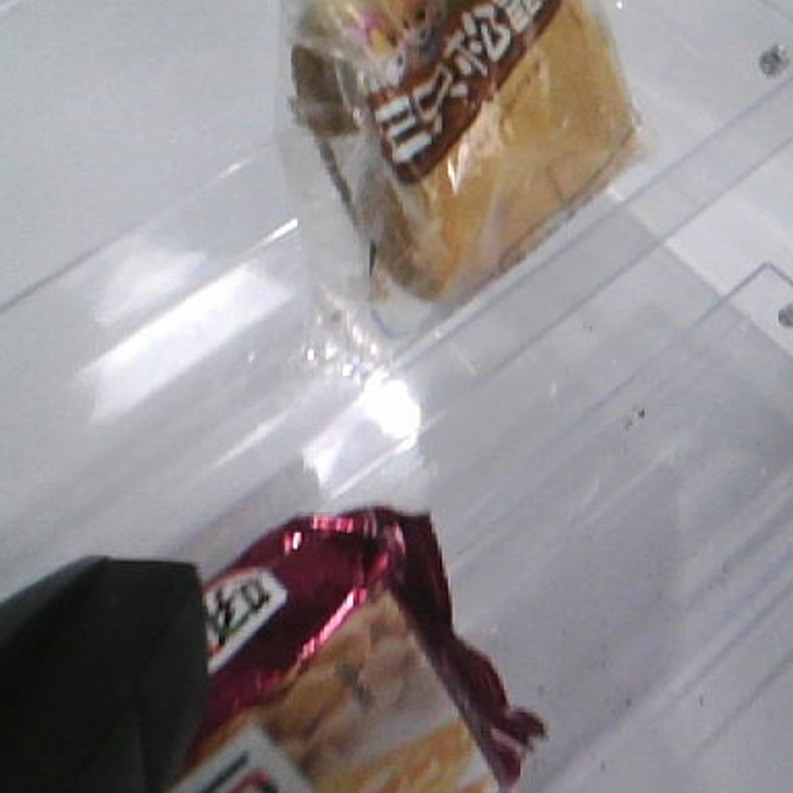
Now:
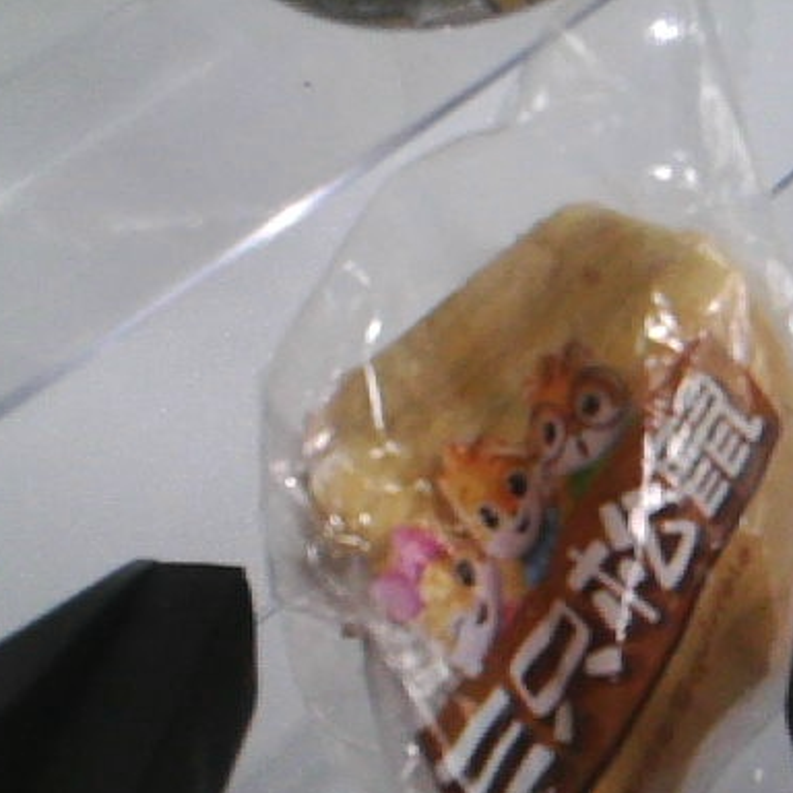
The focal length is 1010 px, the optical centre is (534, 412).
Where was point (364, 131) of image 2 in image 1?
out of view
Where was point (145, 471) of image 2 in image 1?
[130, 175]
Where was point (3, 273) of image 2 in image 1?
[3, 20]
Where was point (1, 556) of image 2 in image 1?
[15, 228]
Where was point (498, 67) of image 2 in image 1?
out of view
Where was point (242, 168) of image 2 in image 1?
out of view
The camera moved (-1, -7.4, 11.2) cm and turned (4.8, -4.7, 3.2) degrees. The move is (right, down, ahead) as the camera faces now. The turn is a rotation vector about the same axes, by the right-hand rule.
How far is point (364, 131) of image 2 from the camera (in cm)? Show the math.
Same point in image 1: out of view, so can't triangulate
Depth by eye ~ 41.0 cm
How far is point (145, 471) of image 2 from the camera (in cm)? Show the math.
Same point in image 1: (130, 175)
Lens distortion: small
Corrected for the turn = (130, 175) rotated by (-4.8, 4.7, -3.2) degrees = (219, 288)
Disparity in y = 288 - 471 = -183 px
Pixels from centre = 288 - 412 = -124 px
Depth = (focal length * move down - pixels from centre * move ahead) / disparity = (1010 * (-7.4) - (-124) * 11.2) / (-183) = (-7474 - (-1388.8)) / (-183) = -6085.2 / (-183) = 33.3 cm
